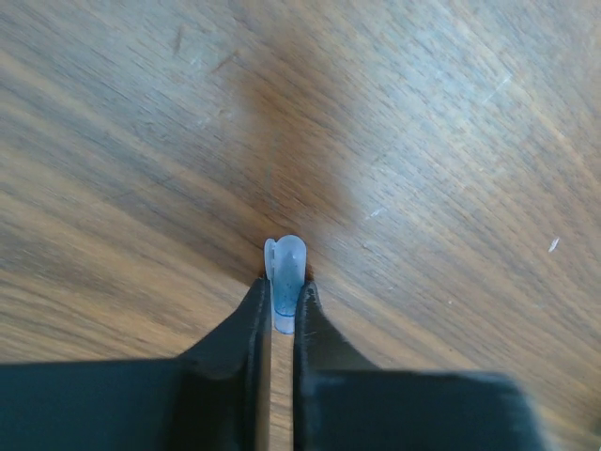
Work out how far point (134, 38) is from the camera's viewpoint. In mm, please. 101
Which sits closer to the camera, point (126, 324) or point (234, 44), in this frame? point (234, 44)
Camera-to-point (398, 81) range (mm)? 109
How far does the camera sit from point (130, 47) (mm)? 102
